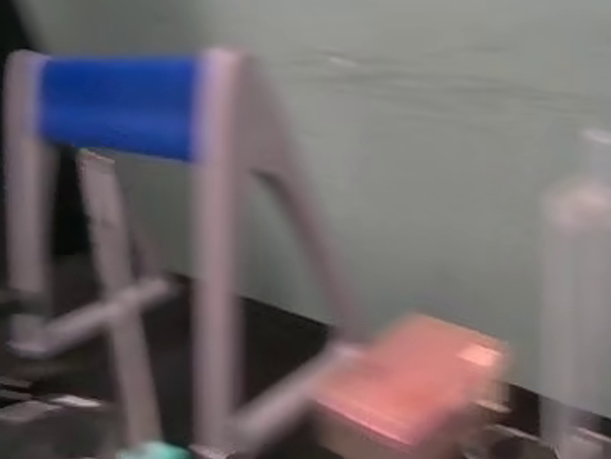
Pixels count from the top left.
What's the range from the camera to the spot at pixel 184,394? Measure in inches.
22.3 in
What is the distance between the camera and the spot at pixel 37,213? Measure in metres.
0.630 m
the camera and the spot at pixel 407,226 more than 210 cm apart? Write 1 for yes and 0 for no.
0
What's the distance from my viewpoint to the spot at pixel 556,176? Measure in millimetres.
690 mm
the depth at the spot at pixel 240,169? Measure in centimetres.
42.8 cm
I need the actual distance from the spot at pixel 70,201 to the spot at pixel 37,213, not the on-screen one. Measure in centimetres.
58.7 cm
